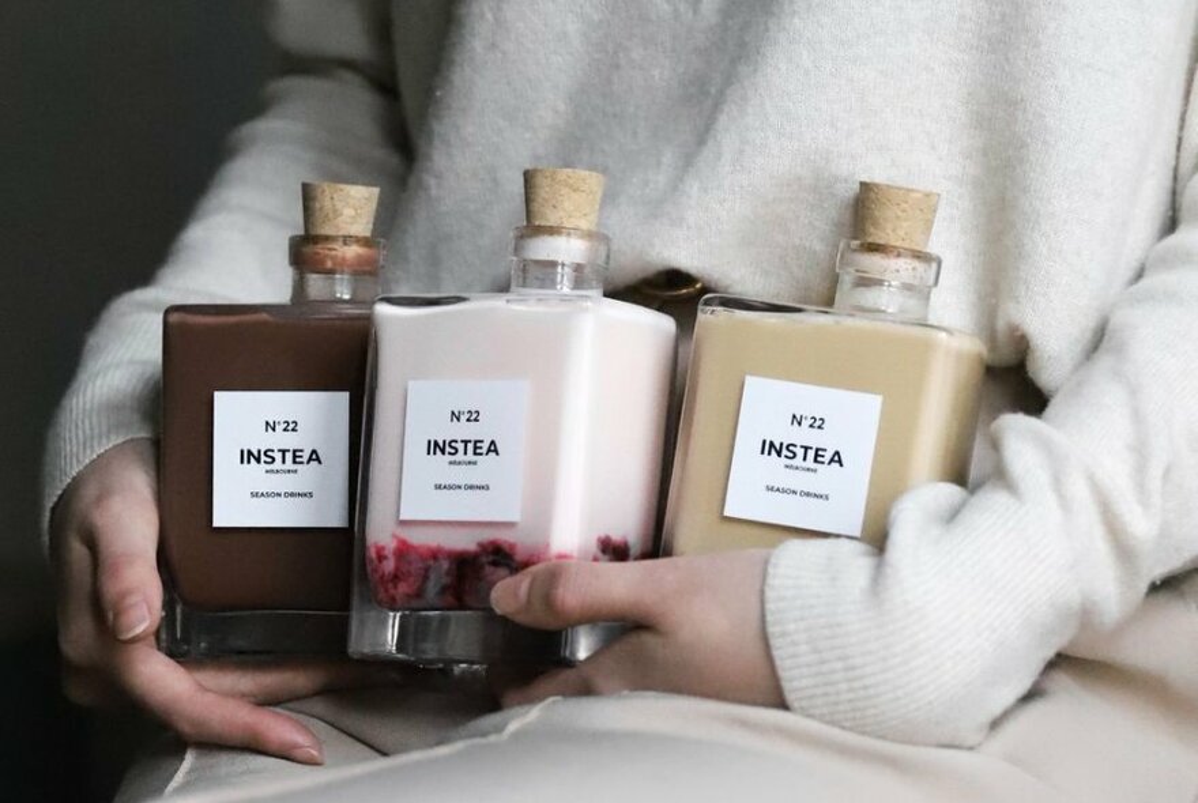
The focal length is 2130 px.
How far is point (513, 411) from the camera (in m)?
0.78
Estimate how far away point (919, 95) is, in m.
0.83
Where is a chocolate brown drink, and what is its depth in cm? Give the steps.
Location: (270, 445)
Opposite edges: (229, 653), (319, 184)
Size in pixels = sqrt((319 - 229)^2 + (653 - 184)^2) = 478 px
Actual size ≈ 18.6 cm
Depth = focal length * actual size / size in pixels = 2130 * 18.6 / 478 = 82.9 cm
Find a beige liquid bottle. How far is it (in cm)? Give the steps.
Location: (825, 398)
Opposite edges: (692, 553), (937, 196)
Size in pixels = sqrt((937 - 692)^2 + (553 - 196)^2) = 433 px
Actual size ≈ 15.7 cm
Depth = focal length * actual size / size in pixels = 2130 * 15.7 / 433 = 77.2 cm
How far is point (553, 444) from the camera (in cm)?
77.1
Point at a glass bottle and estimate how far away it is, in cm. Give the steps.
Location: (505, 440)
Opposite edges: (424, 660), (599, 178)
Size in pixels = sqrt((599 - 424)^2 + (660 - 178)^2) = 513 px
Actual size ≈ 18.8 cm
Depth = focal length * actual size / size in pixels = 2130 * 18.8 / 513 = 78.1 cm
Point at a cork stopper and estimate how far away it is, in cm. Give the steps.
Location: (895, 215)
Opposite edges: (856, 208), (934, 222)
Size in pixels = sqrt((934 - 856)^2 + (222 - 208)^2) = 79 px
Actual size ≈ 2.9 cm
Depth = focal length * actual size / size in pixels = 2130 * 2.9 / 79 = 78.2 cm
